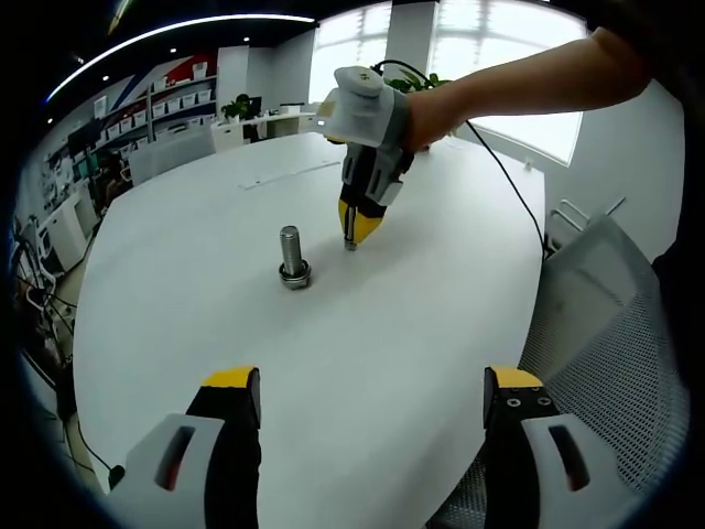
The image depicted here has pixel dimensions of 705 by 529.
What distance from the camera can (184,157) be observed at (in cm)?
70.3

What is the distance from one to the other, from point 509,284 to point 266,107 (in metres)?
4.999

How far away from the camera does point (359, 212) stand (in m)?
0.267

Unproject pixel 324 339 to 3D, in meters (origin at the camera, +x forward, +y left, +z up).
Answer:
(0.208, 0.038, -0.065)

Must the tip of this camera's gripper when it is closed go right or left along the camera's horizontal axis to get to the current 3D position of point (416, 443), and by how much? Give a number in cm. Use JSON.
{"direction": "right", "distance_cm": 3.7}

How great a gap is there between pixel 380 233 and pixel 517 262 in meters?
0.241

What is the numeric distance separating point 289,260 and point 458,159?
0.993m

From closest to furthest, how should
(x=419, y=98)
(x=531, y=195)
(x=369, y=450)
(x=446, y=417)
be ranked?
(x=369, y=450) → (x=446, y=417) → (x=419, y=98) → (x=531, y=195)

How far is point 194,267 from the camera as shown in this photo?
0.853 ft

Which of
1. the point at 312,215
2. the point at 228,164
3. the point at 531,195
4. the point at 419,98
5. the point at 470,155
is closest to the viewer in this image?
the point at 419,98

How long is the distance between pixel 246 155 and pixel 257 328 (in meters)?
0.759

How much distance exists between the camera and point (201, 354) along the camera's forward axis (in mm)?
172

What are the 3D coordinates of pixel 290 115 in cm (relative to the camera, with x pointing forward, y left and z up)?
(250.3, 99.5, 206.1)

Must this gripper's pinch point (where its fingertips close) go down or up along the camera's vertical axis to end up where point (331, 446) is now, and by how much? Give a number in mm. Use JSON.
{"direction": "down", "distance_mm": 72}

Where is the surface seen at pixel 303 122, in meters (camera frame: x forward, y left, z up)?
(2.649, 0.836, 2.001)

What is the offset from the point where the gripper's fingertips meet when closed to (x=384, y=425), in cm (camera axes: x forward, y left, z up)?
(3.6, -1.2, -6.3)

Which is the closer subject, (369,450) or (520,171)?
(369,450)

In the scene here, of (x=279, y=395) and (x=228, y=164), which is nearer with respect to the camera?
(x=279, y=395)

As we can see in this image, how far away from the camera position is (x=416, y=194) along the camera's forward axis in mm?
497

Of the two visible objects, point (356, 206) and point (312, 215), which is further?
point (312, 215)

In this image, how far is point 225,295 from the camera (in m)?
0.231

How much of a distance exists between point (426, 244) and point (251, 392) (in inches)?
12.32

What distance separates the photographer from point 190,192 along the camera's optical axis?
1.486ft

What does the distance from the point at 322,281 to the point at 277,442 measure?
0.584 feet

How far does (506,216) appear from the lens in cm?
48.5

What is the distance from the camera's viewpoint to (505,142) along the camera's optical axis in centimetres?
197.2

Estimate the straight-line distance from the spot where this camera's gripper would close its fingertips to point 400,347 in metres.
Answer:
0.098
